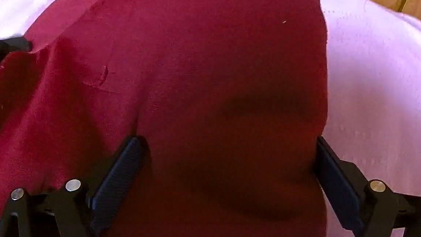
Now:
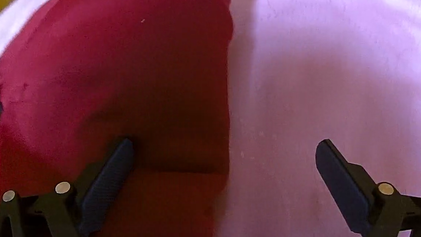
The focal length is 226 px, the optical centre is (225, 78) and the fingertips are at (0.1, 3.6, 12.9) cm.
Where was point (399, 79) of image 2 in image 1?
out of view
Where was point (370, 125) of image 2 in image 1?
[403, 156]
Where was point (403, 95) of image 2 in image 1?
out of view
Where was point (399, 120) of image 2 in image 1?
out of view
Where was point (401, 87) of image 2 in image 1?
out of view
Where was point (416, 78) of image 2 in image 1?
out of view
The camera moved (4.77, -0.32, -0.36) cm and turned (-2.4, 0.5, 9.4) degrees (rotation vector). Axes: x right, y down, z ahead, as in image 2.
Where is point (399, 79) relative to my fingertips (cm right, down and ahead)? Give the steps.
Same point in image 1: out of view, so can't triangulate
Estimated depth ≈ 17.0 cm
Right of the camera ≈ 16.9 cm
Down from the camera ≈ 0.1 cm
Offset = (right, down, depth) - fingertips = (16.9, 0.1, 17.0) - (0.1, 3.6, 12.9) = (16.8, -3.5, 4.1) cm
Would closing now pinch that exact spot? no
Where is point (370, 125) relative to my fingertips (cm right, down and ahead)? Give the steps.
Same point in image 1: (403, 156)
Lens distortion: too large to triangulate
Estimated depth ≈ 14.5 cm
Right of the camera ≈ 11.2 cm
Down from the camera ≈ 3.6 cm
Offset = (right, down, depth) - fingertips = (11.2, 3.6, 14.5) - (0.1, 3.6, 12.9) = (11.1, 0.0, 1.6) cm
Would closing now pinch that exact spot? no
